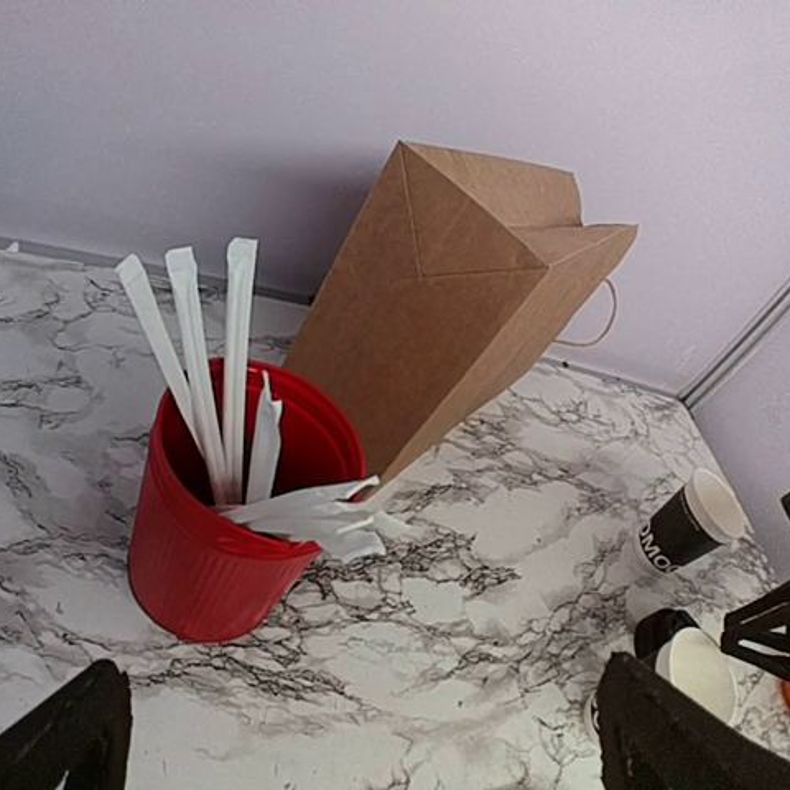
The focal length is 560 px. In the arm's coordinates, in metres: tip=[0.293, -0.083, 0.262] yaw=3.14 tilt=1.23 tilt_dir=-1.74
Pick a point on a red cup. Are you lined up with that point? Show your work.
Red cup: pixel (209, 576)
Where the gripper would land if lowered straight down: (181, 780)
Error right in the image ≈ -0.011 m (measured in the arm's xy plane; from this camera angle, the point appears right of the landing spot)
Error up in the image ≈ 0.091 m
Image right, in the arm's axes = (cos(yaw), sin(yaw)) = (cos(3.14), sin(3.14)) = (-1.000, 0.002)
Image up, in the arm's axes = (-sin(yaw), cos(yaw)) = (-0.002, -1.000)
Move = error right * image right + error up * image up = -0.011 * (-1.000, 0.002) + 0.091 * (-0.002, -1.000) = (0.011, -0.091) m
New position = tip + move = (0.293, -0.083) + (0.011, -0.091) = (0.304, -0.174) m
Distance to move = sqrt(0.011^2 + (-0.091)^2) = 0.092 m
Lined up (within 0.02 m)? 0.092 >= 0.02, so no
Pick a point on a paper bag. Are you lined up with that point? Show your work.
Paper bag: pixel (469, 259)
Where the gripper would land if lowered straight down: (181, 780)
Error right in the image ≈ 0.080 m
Error up in the image ≈ 0.239 m
Image right, in the arm's axes = (cos(yaw), sin(yaw)) = (cos(3.14), sin(3.14)) = (-1.000, 0.002)
Image up, in the arm's axes = (-sin(yaw), cos(yaw)) = (-0.002, -1.000)
Move = error right * image right + error up * image up = 0.080 * (-1.000, 0.002) + 0.239 * (-0.002, -1.000) = (-0.080, -0.239) m
New position = tip + move = (0.293, -0.083) + (-0.080, -0.239) = (0.213, -0.322) m
Distance to move = sqrt((-0.080)^2 + (-0.239)^2) = 0.252 m
Lined up (within 0.02 m)? 0.252 >= 0.02, so no
